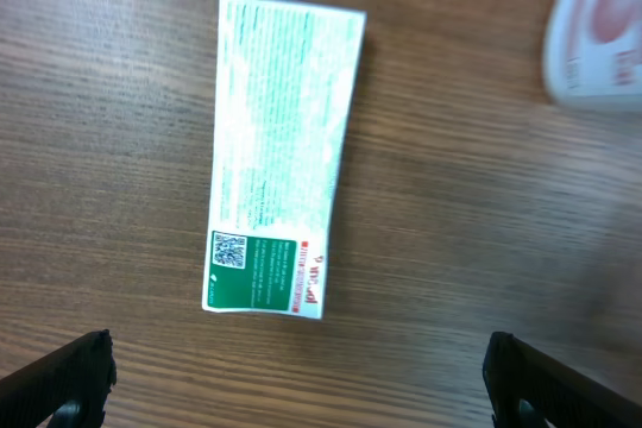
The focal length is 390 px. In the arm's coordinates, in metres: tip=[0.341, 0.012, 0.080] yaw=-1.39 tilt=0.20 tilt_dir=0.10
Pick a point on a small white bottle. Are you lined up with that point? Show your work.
Small white bottle: at (614, 37)
Going straight down, the gripper lands at: (297, 261)
Error right in the image ≈ 0.095 m
Error up in the image ≈ 0.079 m
Image right, in the arm's axes = (cos(yaw), sin(yaw)) = (cos(-1.39), sin(-1.39)) = (0.180, -0.984)
Image up, in the arm's axes = (-sin(yaw), cos(yaw)) = (0.984, 0.180)
Move = error right · image right + error up · image up = 0.095 · (0.180, -0.984) + 0.079 · (0.984, 0.180) = (0.095, -0.079) m
Target = tip + move = (0.341, 0.012) + (0.095, -0.079) = (0.436, -0.067) m
Distance to move = √(0.095² + (-0.079)²) = 0.124 m
Lined up (within 0.02 m)? 0.124 ≥ 0.02, so no
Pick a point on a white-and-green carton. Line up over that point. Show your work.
White-and-green carton: at (289, 42)
Going straight down, the gripper lands at: (297, 261)
Error right in the image ≈ -0.004 m
Error up in the image ≈ 0.081 m
Image right, in the arm's axes = (cos(yaw), sin(yaw)) = (cos(-1.39), sin(-1.39)) = (0.180, -0.984)
Image up, in the arm's axes = (-sin(yaw), cos(yaw)) = (0.984, 0.180)
Move = error right · image right + error up · image up = -0.004 · (0.180, -0.984) + 0.081 · (0.984, 0.180) = (0.079, 0.019) m
Target = tip + move = (0.341, 0.012) + (0.079, 0.019) = (0.420, 0.031) m
Distance to move = √(0.079² + 0.019²) = 0.081 m
Lined up before the move (within 0.02 m)? 0.081 ≥ 0.02, so no
